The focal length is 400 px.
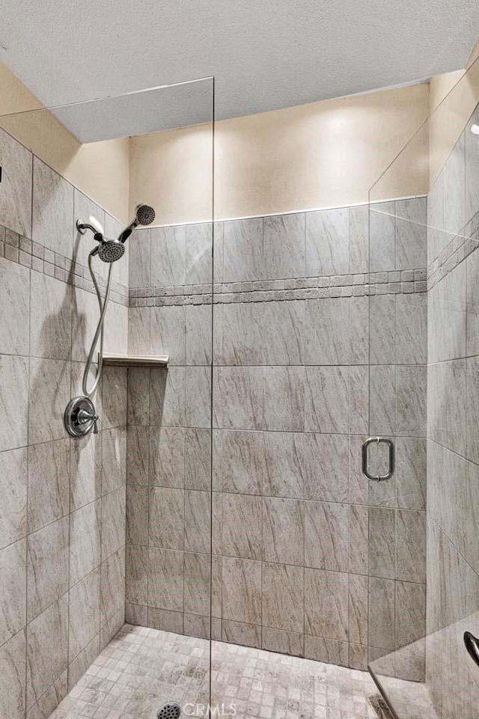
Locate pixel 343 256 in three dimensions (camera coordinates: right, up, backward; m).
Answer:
(0.50, 0.50, -1.92)

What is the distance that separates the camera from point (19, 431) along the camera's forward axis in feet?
3.98

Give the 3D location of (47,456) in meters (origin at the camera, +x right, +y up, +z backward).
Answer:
(-0.59, -0.30, -1.22)

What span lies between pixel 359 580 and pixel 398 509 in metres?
0.65

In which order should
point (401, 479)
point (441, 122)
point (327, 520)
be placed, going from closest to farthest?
1. point (441, 122)
2. point (401, 479)
3. point (327, 520)

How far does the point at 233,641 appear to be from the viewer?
1966mm

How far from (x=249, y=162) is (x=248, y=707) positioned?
246 cm

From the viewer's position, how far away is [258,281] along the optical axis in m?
2.02

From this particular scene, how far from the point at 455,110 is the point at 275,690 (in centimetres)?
220

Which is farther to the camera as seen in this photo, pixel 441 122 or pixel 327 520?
pixel 327 520

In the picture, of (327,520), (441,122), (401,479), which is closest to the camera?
(441,122)

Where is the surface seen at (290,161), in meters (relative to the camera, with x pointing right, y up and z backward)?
(0.26, 1.00, -2.01)

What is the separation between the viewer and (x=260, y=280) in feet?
6.62

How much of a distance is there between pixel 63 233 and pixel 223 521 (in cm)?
151

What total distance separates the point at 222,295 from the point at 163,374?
96 centimetres

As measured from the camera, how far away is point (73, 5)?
4.11ft

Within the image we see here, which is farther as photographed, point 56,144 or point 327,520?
point 327,520

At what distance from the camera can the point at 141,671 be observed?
117cm

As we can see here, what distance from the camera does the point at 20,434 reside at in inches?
47.8

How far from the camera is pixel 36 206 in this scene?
4.01ft

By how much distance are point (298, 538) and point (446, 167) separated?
1647mm

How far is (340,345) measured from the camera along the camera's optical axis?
1911mm

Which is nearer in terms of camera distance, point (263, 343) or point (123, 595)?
point (123, 595)
